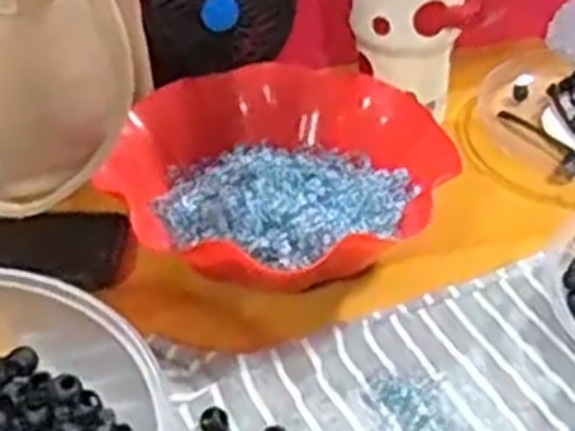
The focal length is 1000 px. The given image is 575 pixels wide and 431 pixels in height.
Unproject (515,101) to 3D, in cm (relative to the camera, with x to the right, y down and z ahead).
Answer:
(19.0, -9.5, 82.3)

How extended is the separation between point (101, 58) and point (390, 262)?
229mm

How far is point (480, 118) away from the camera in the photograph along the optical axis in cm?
80.0

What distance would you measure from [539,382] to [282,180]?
0.206 m

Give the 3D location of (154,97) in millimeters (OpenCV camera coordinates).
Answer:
(-92, -82, 697)

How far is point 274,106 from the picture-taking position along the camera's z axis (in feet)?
2.437

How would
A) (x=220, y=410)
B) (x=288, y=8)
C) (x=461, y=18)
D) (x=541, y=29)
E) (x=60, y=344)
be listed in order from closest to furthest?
(x=220, y=410)
(x=60, y=344)
(x=461, y=18)
(x=288, y=8)
(x=541, y=29)

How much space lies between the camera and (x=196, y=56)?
0.772m

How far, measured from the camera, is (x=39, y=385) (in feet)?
1.640

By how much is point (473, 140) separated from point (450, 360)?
10.01 inches

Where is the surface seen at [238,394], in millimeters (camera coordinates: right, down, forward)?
(-27, 99, 563)

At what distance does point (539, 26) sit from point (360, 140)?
275 millimetres

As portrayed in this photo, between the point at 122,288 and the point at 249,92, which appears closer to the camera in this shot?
the point at 122,288

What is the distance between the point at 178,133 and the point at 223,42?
100 millimetres

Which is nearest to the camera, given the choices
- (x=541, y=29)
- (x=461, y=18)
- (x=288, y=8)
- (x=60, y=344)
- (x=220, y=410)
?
(x=220, y=410)

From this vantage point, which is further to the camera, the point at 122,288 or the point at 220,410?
the point at 122,288

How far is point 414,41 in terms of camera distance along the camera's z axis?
0.725 meters

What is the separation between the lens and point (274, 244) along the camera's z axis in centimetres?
59.3

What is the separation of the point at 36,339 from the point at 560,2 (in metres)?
0.570

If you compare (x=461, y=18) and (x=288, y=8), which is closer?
(x=461, y=18)

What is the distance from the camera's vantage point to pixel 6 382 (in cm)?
50.5

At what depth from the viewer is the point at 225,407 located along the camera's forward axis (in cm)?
55.8

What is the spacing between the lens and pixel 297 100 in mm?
746
